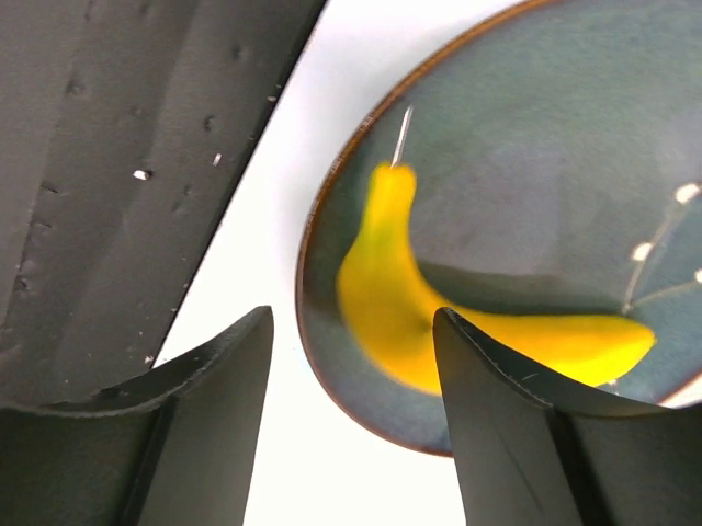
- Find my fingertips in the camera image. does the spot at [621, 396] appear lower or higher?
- Lower
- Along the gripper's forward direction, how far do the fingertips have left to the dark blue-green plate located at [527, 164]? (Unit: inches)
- 2.0 inches
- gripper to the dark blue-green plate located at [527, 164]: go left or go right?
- Right
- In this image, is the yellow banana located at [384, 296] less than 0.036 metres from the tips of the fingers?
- Yes
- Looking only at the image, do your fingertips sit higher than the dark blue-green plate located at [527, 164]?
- No
